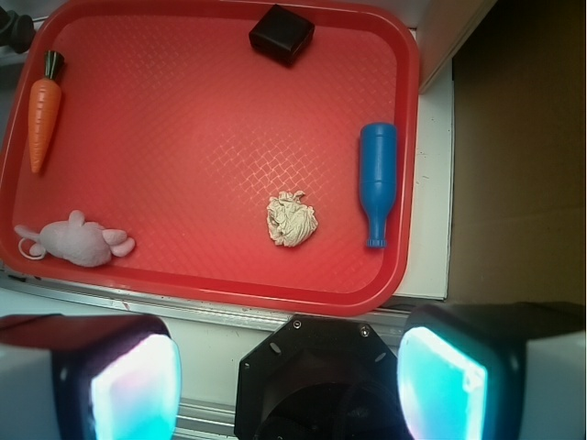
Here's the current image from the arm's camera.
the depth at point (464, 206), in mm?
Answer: Close to 271 millimetres.
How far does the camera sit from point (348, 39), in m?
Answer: 0.305 metres from the camera.
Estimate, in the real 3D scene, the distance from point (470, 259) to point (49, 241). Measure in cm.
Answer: My estimate is 37.8 centimetres.
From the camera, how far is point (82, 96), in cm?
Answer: Looks like 30.8 centimetres.
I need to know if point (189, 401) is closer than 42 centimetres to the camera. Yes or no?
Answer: yes
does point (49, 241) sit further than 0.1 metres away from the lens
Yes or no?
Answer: yes
